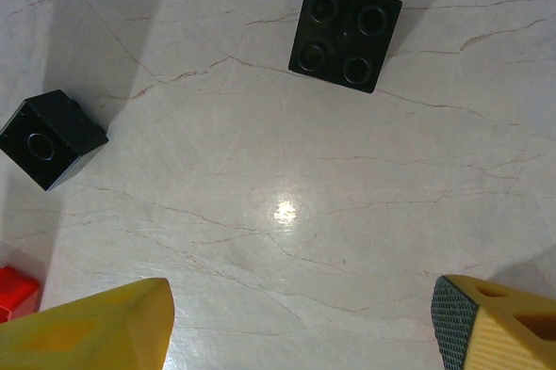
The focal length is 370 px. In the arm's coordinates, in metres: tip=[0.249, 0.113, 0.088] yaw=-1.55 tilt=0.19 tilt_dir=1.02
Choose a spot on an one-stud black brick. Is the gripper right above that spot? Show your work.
One-stud black brick: at (49, 136)
Where the gripper would land: (330, 174)
Error right in the picture ≈ -0.119 m
Error up in the picture ≈ 0.020 m
Picture right, in the arm's axes = (cos(yaw), sin(yaw)) = (cos(-1.55), sin(-1.55)) = (0.021, -1.000)
Picture up, in the arm's axes = (-sin(yaw), cos(yaw)) = (1.000, 0.021)
Move = error right · picture right + error up · picture up = -0.119 · (0.021, -1.000) + 0.020 · (1.000, 0.021) = (0.018, 0.119) m
Target = tip + move = (0.249, 0.113) + (0.018, 0.119) = (0.267, 0.232) m
Distance to move = √(0.018² + 0.119²) = 0.120 m
Lined up (within 0.02 m)? 0.120 ≥ 0.02, so no
